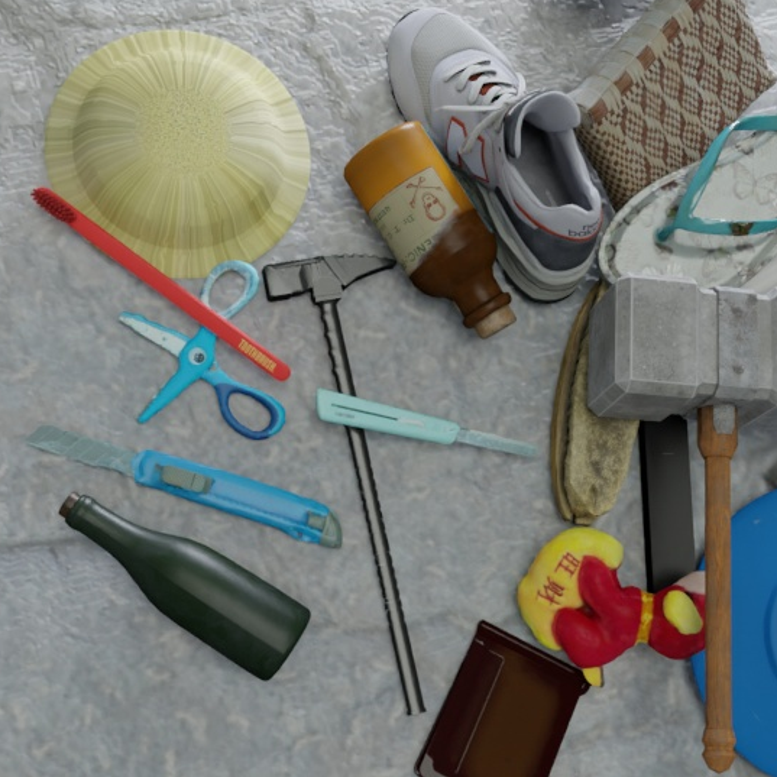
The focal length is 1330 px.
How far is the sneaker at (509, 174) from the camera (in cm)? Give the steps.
Opposite edges: (414, 10), (587, 275)
Actual size across the view ≈ 22.3 cm
Apparent size = sqrt((587 - 414)^2 + (275 - 10)^2) = 316 px
Distance = focal length * actual size / apparent size = 1330 * 22.3 / 316 = 93.9 cm
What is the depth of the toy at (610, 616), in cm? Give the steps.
Opposite edges: (517, 605), (705, 605)
Actual size across the view ≈ 13.0 cm
Apparent size = 705 - 517 = 188 px
Distance = focal length * actual size / apparent size = 1330 * 13.0 / 188 = 92.0 cm
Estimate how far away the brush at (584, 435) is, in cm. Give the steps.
Opposite edges: (604, 285), (582, 526)
Actual size across the view ≈ 17.5 cm
Apparent size = sqrt((604 - 582)^2 + (526 - 285)^2) = 242 px
Distance = focal length * actual size / apparent size = 1330 * 17.5 / 242 = 96.2 cm
